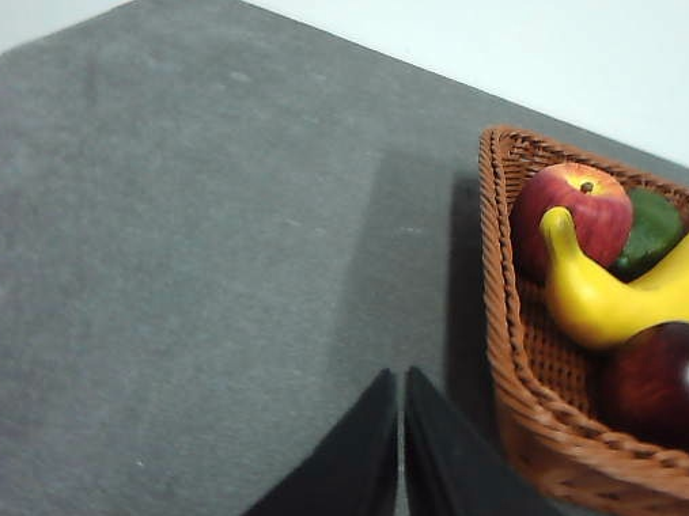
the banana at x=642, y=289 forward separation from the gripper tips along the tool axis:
197 mm
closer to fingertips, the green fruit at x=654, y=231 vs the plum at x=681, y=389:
the plum
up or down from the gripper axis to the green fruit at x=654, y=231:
down
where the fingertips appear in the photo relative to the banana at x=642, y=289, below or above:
below
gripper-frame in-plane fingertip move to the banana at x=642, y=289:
128 mm right; 72 mm down
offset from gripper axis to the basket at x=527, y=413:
43 mm right; 63 mm down
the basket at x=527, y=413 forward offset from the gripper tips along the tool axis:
77 mm
